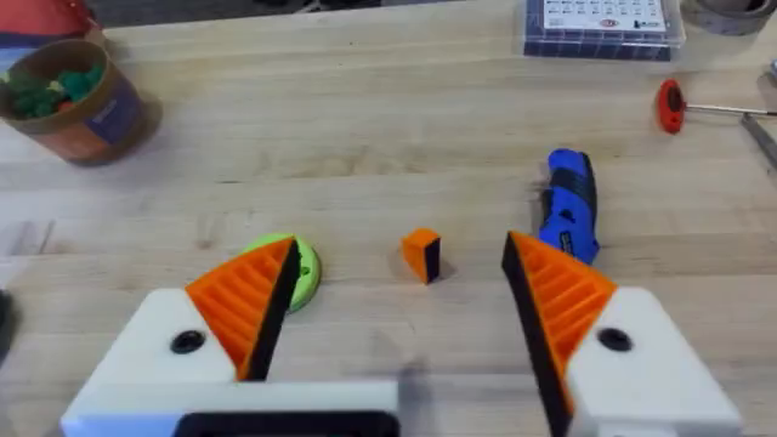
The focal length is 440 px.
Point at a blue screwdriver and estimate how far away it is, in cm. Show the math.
Location: (570, 205)
Opposite edges: (541, 203), (596, 207)
Size in pixels = sqrt((596 - 541)^2 + (207 - 203)^2) = 55 px
Real size ≈ 5.3 cm
Depth = focal length * real size / size in pixels = 440 * 5.3 / 55 = 42.4 cm
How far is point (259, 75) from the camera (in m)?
0.634
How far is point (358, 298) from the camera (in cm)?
45.6
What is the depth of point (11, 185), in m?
0.574
